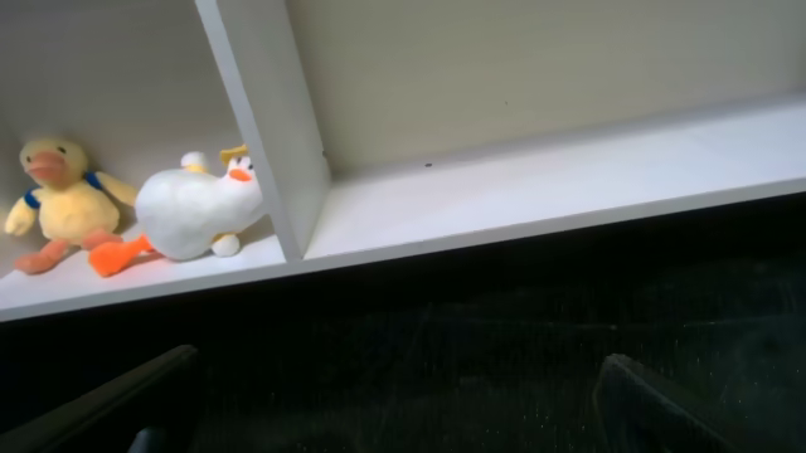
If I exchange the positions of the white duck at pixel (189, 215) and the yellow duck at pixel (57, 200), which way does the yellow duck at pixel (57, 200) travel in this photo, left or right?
right

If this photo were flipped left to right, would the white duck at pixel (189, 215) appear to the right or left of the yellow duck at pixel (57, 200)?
left

